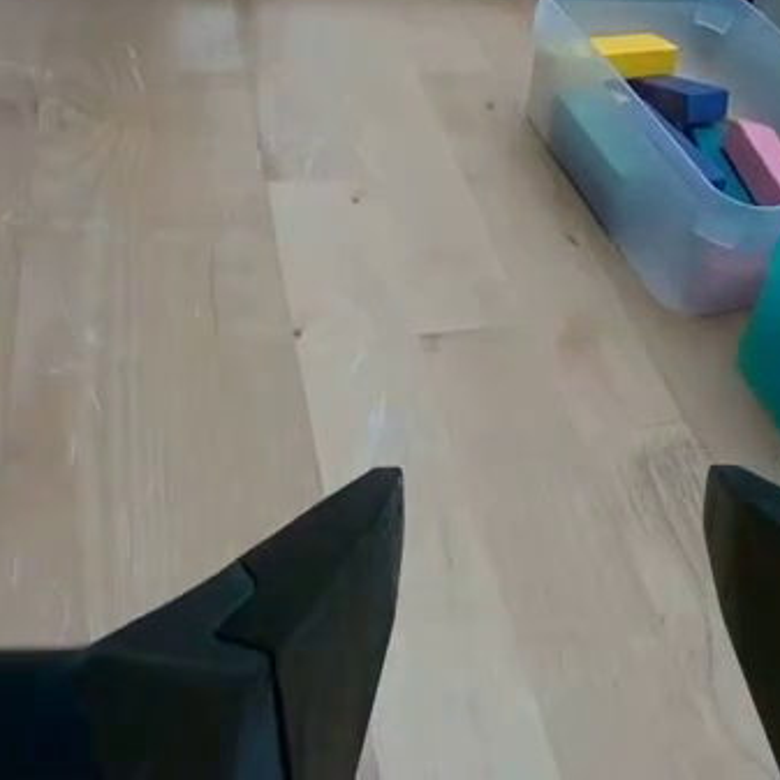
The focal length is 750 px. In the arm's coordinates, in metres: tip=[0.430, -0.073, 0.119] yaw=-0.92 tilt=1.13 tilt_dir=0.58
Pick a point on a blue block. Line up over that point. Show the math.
Blue block: pixel (681, 98)
Where the gripper would land: (455, 756)
Offset right in the picture ≈ 0.098 m
Offset up in the picture ≈ 0.291 m
Picture right, in the arm's axes = (cos(yaw), sin(yaw)) = (cos(-0.92), sin(-0.92)) = (0.606, -0.796)
Picture up, in the arm's axes = (-sin(yaw), cos(yaw)) = (0.796, 0.606)
Move = offset right · picture right + offset up · picture up = 0.098 · (0.606, -0.796) + 0.291 · (0.796, 0.606) = (0.291, 0.098) m
Target = tip + move = (0.430, -0.073) + (0.291, 0.098) = (0.721, 0.025) m
Distance to move = √(0.291² + 0.098²) = 0.307 m
Already lined up (within 0.02 m)? 0.307 ≥ 0.02, so no
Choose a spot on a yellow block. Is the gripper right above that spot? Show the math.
Yellow block: pixel (642, 54)
Where the gripper would land: (455, 756)
Offset right in the picture ≈ 0.082 m
Offset up in the picture ≈ 0.329 m
Picture right, in the arm's axes = (cos(yaw), sin(yaw)) = (cos(-0.92), sin(-0.92)) = (0.606, -0.796)
Picture up, in the arm's axes = (-sin(yaw), cos(yaw)) = (0.796, 0.606)
Move = offset right · picture right + offset up · picture up = 0.082 · (0.606, -0.796) + 0.329 · (0.796, 0.606) = (0.312, 0.134) m
Target = tip + move = (0.430, -0.073) + (0.312, 0.134) = (0.742, 0.061) m
Distance to move = √(0.312² + 0.134²) = 0.340 m
Lined up (within 0.02 m)? 0.340 ≥ 0.02, so no
